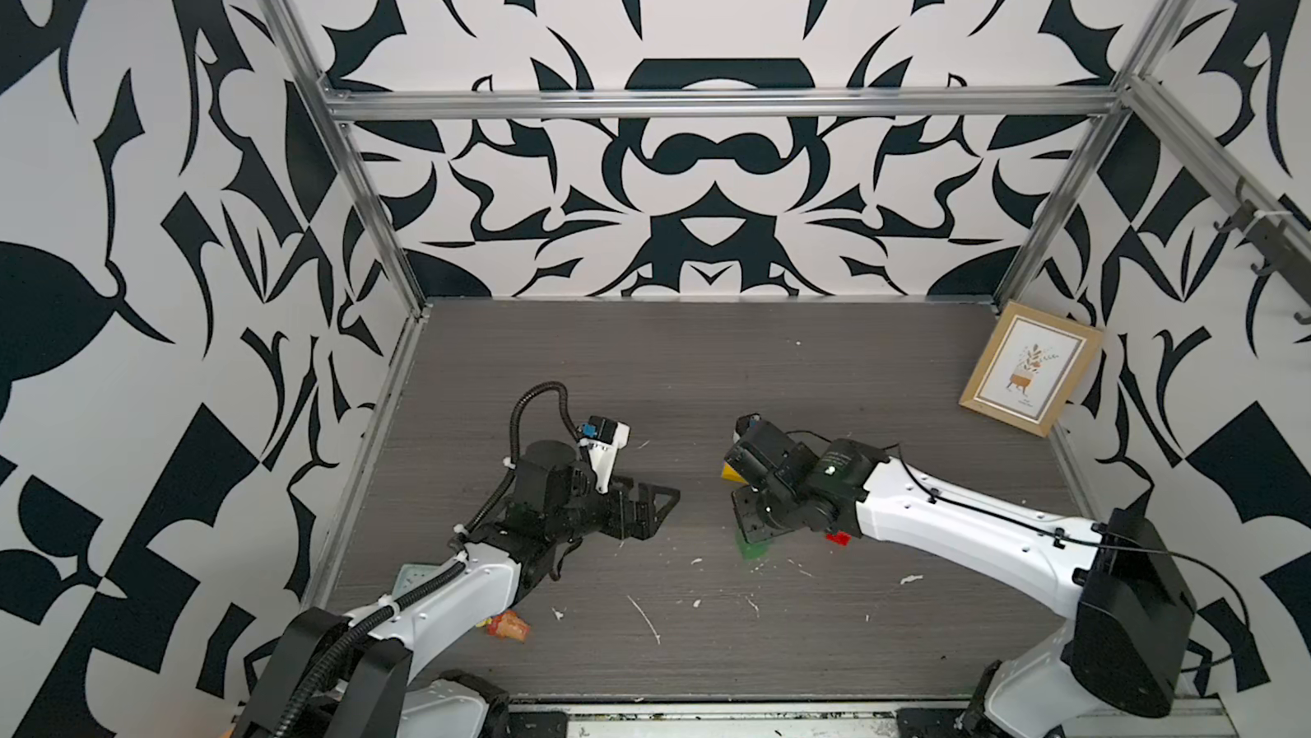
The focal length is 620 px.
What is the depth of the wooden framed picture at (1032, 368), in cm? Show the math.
Actual size: about 19.1 cm
Opposite edges: (1010, 424), (1054, 313)
Size in pixels = sqrt((1054 - 1010)^2 + (424 - 313)^2) = 119 px
Distance = focal length * actual size / size in pixels = 620 * 19.1 / 119 = 99.5 cm
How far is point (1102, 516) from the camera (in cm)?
100.5
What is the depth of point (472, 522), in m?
0.68
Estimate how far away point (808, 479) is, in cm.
59.4
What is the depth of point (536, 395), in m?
0.66
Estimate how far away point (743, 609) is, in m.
0.87
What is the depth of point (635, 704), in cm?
80.2
